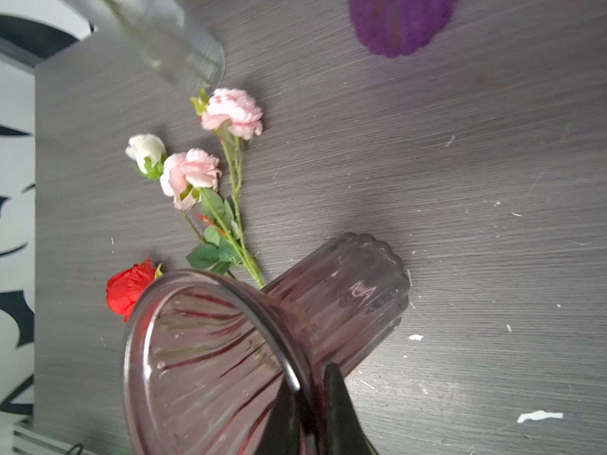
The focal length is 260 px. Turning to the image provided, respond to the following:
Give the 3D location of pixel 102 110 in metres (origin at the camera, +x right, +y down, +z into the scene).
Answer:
(-0.370, -0.203, 0.490)

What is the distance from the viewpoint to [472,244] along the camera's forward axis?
245 mm

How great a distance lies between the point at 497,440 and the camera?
0.23 metres

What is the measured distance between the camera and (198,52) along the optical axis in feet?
1.11

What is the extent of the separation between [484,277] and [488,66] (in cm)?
19.5

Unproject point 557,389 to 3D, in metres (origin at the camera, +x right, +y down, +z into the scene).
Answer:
(0.221, 0.132, 0.214)

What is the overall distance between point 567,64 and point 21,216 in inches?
37.12

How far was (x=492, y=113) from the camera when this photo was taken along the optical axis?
24.5cm

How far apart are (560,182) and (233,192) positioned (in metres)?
0.35

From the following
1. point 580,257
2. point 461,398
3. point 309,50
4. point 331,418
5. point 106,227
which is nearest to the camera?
point 331,418

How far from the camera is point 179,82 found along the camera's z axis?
36.3 centimetres

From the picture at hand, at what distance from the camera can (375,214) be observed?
284 millimetres

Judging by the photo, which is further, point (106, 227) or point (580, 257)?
point (106, 227)

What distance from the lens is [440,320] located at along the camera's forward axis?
253 mm

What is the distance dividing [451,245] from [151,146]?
1.358ft

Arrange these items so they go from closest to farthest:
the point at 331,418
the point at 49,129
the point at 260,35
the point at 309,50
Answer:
1. the point at 331,418
2. the point at 309,50
3. the point at 260,35
4. the point at 49,129

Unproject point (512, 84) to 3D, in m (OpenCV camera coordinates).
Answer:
(0.201, -0.129, 0.240)

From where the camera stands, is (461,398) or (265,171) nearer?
(461,398)

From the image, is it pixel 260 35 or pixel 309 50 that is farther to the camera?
pixel 260 35

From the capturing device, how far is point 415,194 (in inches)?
10.58

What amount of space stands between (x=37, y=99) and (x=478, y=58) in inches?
32.93

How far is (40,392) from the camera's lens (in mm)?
520

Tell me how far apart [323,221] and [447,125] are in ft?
0.54
